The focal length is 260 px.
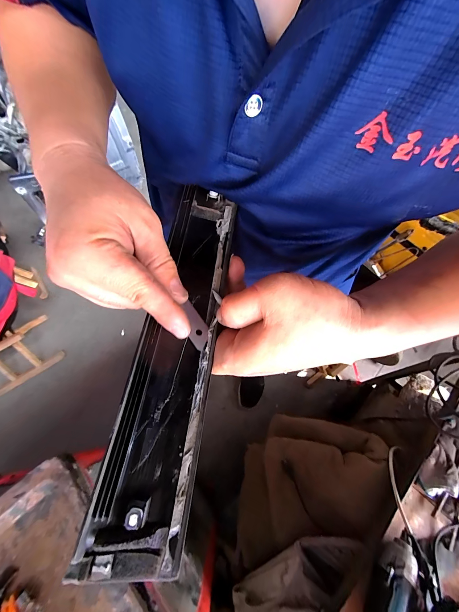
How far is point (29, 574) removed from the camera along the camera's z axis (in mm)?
357

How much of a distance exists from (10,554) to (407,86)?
65.8 cm

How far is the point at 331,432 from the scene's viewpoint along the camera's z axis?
0.752 m

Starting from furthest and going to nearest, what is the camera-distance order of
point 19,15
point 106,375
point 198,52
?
point 106,375 → point 19,15 → point 198,52

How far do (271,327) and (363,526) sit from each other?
60.2 cm

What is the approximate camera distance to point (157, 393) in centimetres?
18.7

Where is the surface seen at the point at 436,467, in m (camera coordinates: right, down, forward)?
(0.415, 0.324, 0.512)

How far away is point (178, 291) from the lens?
195 mm

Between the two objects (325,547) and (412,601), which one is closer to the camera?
(412,601)

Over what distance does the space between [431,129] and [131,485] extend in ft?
0.873

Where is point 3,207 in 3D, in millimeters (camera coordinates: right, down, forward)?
(-1396, -606, 1578)

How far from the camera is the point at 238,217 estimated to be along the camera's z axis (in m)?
0.241

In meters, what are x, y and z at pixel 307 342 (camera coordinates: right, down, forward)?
(0.052, 0.024, 0.170)

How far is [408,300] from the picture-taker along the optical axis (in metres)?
0.186

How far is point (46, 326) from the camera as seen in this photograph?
4.145 ft

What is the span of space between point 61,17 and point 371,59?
0.275m

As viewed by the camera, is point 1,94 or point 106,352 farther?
point 106,352

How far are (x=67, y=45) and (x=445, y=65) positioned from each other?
0.967ft

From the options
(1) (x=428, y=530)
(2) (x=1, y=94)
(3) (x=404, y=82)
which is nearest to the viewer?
(3) (x=404, y=82)

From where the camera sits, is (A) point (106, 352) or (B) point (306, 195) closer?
(B) point (306, 195)

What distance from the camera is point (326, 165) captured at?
163mm

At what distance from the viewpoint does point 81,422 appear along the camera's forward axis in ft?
3.554

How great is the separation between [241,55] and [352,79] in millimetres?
65
